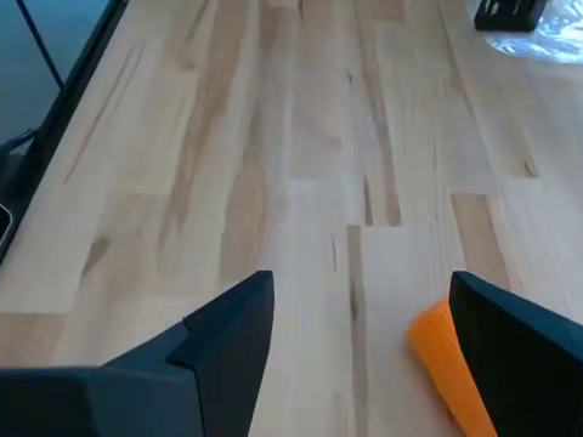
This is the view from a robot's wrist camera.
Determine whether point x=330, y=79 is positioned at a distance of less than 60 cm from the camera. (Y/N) Y
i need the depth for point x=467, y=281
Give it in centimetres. approximately 9.4 cm
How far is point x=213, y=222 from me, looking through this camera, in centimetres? approximately 29.3 cm
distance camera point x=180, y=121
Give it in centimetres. approximately 34.9 cm
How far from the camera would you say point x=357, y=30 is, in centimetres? approximately 43.6 cm
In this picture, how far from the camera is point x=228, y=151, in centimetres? approximately 33.2 cm
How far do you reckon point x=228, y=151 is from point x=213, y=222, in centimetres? approximately 7.1 cm
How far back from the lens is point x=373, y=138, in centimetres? approximately 34.4 cm
